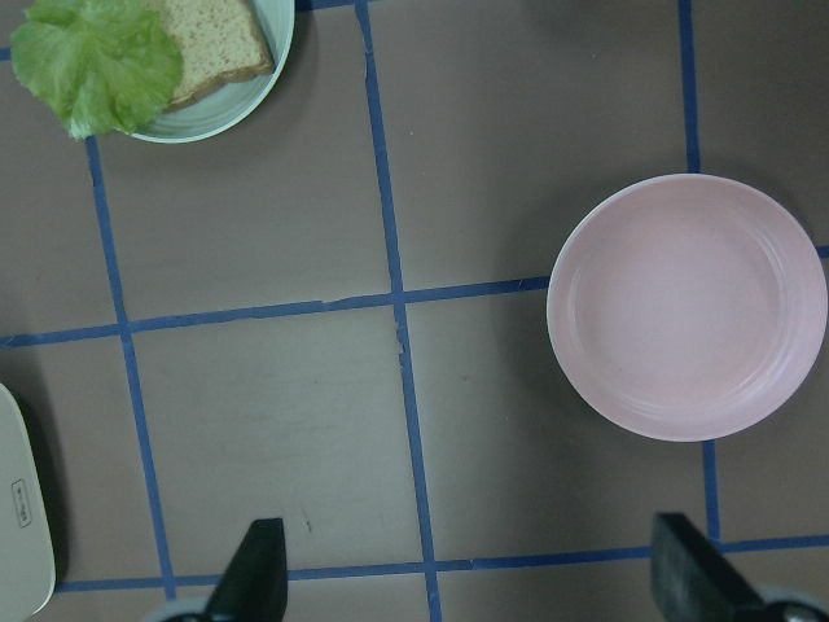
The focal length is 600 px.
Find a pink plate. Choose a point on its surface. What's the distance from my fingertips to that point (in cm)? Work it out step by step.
Where the fingertips would meet: pixel (464, 528), depth: about 16.0 cm
Pink plate: pixel (687, 297), depth: about 47.6 cm
Forward = object depth - fingertip depth = 47.6 - 16.0 = 31.6 cm
Right of the fingertips: about 20.1 cm
Down from the fingertips: about -7.0 cm
Distance = sqrt(forward^2 + right^2 + down^2) = sqrt(31.6^2 + 20.1^2 + (-7.0)^2) = 38.1 cm
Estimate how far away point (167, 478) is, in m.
0.541
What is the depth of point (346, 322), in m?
0.509
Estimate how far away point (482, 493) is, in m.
0.518
